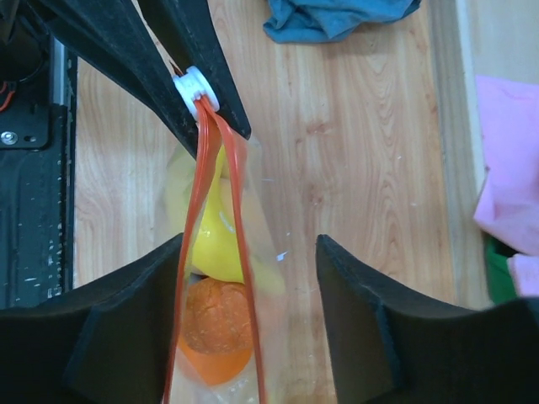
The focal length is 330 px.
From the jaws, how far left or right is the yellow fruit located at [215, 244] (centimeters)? The lateral shift required before the jaws line up with the yellow fruit located at [215, 244] is 2.3 cm to the left.
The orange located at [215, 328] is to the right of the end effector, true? No
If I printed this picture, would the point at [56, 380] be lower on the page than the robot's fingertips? Yes.
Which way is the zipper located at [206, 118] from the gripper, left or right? The side of the gripper that the zipper located at [206, 118] is on is the left.
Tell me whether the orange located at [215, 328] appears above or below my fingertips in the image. In the image, the orange located at [215, 328] is below the fingertips.
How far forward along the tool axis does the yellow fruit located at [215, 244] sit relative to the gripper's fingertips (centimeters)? Measured along the approach axis, the fingertips are short of the yellow fruit located at [215, 244] by 1.8 cm.
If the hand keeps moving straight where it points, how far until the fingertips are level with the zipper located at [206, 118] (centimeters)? The approach depth from the fingertips to the zipper located at [206, 118] is about 0.8 cm.
